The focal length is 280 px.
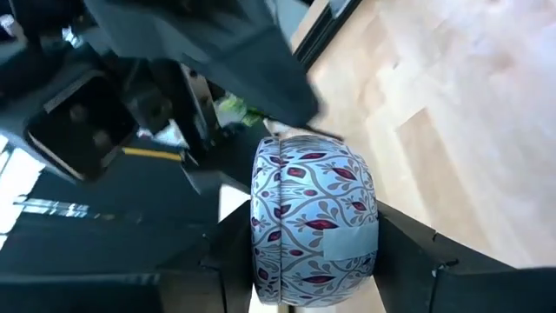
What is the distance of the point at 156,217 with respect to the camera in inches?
88.79

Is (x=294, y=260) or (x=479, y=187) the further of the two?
(x=479, y=187)

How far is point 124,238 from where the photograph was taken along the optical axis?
82.02 inches

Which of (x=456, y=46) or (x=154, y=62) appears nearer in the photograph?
(x=154, y=62)

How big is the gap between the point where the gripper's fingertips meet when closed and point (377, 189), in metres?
0.31

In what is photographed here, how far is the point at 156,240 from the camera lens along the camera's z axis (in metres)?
2.16

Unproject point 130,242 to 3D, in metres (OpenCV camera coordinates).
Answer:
(-1.115, 0.616, 2.083)

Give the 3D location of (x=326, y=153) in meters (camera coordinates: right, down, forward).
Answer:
(0.015, -0.002, 0.090)

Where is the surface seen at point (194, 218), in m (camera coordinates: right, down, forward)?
(-0.726, 0.499, 2.370)

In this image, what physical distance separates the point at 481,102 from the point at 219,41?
304 millimetres

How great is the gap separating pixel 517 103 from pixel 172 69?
0.992ft

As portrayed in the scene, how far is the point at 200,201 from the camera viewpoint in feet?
8.08

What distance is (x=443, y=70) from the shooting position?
33.8cm

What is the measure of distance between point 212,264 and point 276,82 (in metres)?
0.06

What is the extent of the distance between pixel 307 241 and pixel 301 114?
0.04 metres

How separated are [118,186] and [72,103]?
2.49 m

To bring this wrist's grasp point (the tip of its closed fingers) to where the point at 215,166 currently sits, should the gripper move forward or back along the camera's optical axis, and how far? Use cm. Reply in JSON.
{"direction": "forward", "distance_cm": 6.0}

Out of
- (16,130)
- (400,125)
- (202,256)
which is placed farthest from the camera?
(400,125)

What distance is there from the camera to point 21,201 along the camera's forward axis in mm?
1970

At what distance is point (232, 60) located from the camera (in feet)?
0.30

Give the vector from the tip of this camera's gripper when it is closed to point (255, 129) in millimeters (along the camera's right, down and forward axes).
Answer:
(-26, -38, 76)

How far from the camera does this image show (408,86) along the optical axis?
382 millimetres

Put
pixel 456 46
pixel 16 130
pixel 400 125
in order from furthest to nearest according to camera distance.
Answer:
pixel 400 125 → pixel 456 46 → pixel 16 130

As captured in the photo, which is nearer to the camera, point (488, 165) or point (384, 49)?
point (488, 165)

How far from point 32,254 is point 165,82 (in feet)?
7.89

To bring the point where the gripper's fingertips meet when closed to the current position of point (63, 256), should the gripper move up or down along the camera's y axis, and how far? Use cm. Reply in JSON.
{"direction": "down", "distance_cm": 64.0}

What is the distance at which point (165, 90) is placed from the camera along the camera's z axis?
0.14 meters
